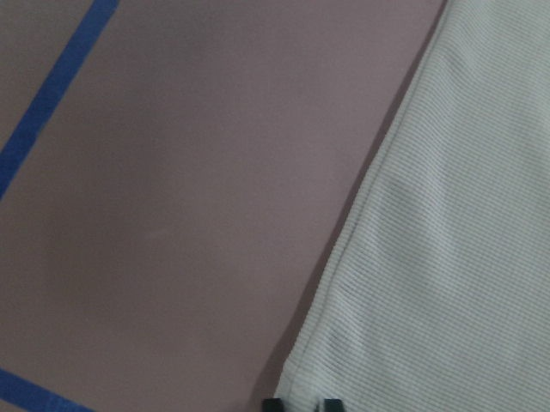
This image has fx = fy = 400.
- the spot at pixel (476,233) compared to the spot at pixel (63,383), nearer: spot at pixel (63,383)
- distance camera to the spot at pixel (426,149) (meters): 0.182
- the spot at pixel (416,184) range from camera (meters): 0.179
